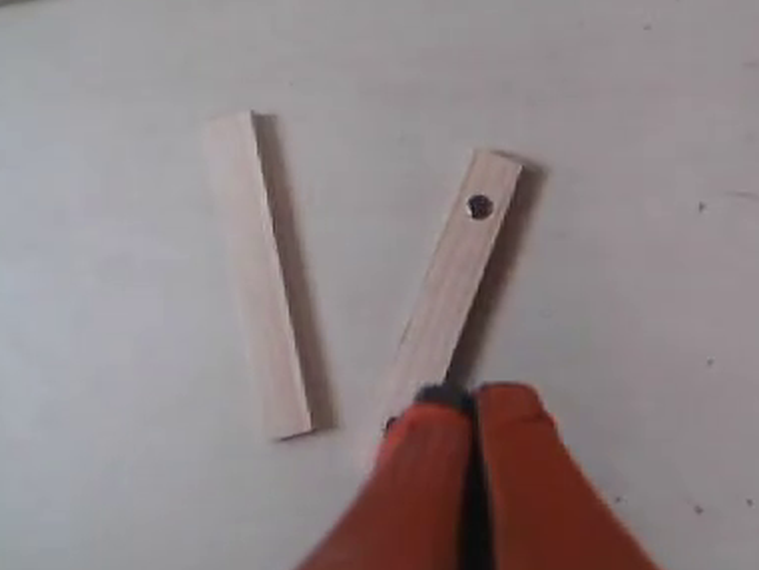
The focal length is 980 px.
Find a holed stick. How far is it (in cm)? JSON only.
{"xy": [455, 282], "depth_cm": 31.1}
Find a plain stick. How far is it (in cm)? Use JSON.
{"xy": [259, 270], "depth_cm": 33.0}
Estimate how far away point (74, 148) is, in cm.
35.5
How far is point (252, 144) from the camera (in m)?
0.339
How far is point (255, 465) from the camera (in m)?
0.319
